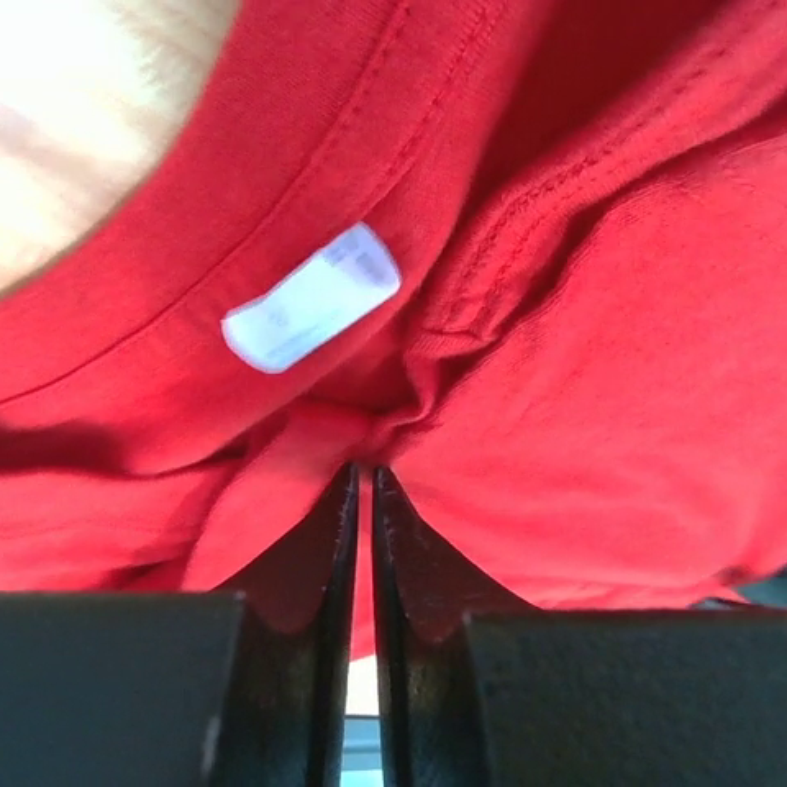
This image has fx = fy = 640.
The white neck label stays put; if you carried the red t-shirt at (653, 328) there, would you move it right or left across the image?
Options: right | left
left
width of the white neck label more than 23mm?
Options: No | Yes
No
